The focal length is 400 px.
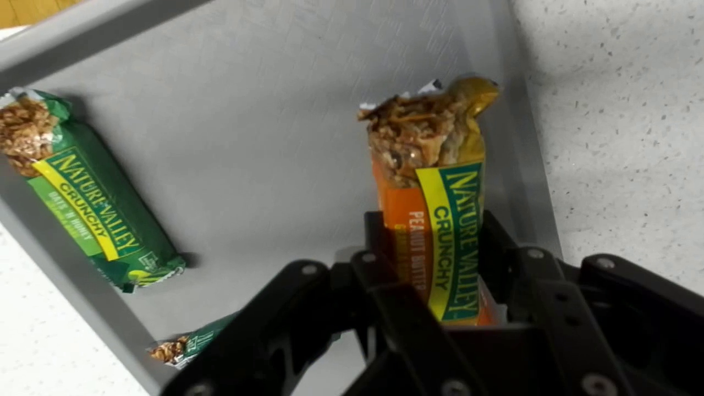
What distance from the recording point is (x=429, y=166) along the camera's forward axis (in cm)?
14.0

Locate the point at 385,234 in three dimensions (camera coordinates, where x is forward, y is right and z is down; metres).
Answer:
(0.149, 0.011, 0.015)

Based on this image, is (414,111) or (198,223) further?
(198,223)

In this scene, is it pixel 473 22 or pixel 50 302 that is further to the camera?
pixel 50 302

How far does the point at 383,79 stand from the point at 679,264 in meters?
0.229

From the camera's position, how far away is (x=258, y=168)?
237mm

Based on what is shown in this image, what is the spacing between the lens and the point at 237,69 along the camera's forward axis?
21.3 cm

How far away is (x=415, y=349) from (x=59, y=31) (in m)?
0.218

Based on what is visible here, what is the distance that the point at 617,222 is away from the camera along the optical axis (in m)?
0.249

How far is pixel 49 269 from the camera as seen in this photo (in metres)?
0.253

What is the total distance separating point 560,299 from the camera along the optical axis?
0.096m

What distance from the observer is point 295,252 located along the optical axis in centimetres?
26.1

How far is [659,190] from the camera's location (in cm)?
24.0

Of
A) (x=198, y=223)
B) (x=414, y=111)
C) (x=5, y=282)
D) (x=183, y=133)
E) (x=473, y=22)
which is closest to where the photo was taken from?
(x=414, y=111)

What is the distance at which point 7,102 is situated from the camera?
201 mm

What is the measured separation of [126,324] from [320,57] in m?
0.229

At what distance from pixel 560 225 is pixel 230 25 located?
224mm

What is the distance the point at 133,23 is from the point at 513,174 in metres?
0.215

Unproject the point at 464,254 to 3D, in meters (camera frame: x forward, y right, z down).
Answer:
(0.149, 0.040, 0.023)

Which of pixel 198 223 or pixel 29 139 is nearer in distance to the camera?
pixel 29 139

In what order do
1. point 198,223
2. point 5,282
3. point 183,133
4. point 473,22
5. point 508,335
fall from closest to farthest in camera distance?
point 508,335, point 473,22, point 183,133, point 198,223, point 5,282

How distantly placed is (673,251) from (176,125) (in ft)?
1.035

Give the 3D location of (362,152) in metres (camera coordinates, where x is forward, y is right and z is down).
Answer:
(0.231, 0.004, -0.024)
